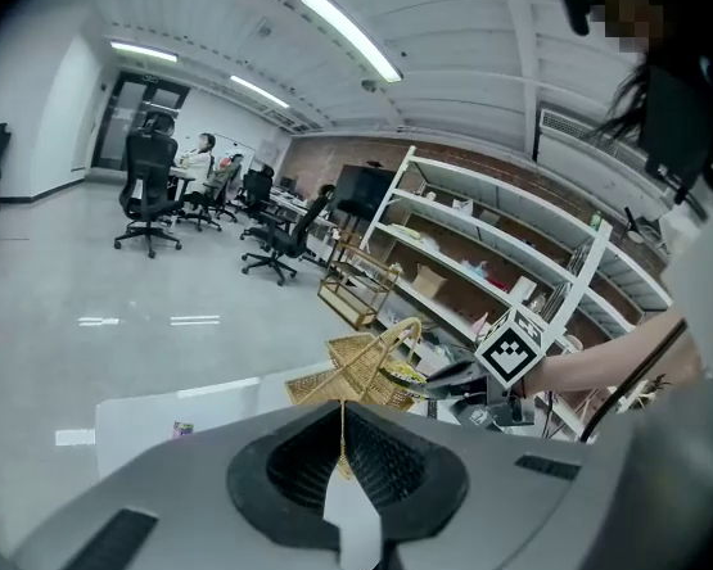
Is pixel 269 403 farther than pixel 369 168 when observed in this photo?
No

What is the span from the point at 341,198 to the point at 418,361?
244.8cm

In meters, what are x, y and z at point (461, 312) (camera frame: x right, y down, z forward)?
(1.211, 0.297, 2.080)

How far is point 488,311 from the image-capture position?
190.2 cm

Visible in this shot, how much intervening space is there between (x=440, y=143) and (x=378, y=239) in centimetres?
167.3

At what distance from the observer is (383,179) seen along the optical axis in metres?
2.351

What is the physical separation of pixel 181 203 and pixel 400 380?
231.2 centimetres

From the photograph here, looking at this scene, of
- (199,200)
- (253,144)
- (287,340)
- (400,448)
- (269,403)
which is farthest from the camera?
(253,144)

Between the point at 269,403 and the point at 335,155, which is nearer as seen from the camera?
the point at 269,403

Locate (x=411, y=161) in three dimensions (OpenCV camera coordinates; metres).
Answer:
(0.616, -1.370, 1.953)

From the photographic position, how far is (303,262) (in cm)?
301.0

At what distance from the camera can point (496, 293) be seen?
1.389 meters

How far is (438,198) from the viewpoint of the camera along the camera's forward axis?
2.331 m

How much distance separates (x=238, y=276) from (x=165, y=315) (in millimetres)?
857

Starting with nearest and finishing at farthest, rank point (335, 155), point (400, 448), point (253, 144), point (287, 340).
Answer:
point (400, 448) → point (287, 340) → point (335, 155) → point (253, 144)

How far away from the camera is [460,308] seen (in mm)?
2093

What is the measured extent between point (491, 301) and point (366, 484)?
2.347m

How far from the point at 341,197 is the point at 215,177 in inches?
71.22

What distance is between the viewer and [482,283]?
4.795ft

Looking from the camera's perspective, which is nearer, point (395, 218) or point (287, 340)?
point (287, 340)

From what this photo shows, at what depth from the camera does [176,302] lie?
38.59 inches

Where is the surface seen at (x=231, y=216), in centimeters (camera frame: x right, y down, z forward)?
(-246.4, -144.0, 338.7)

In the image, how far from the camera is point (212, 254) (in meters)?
1.785
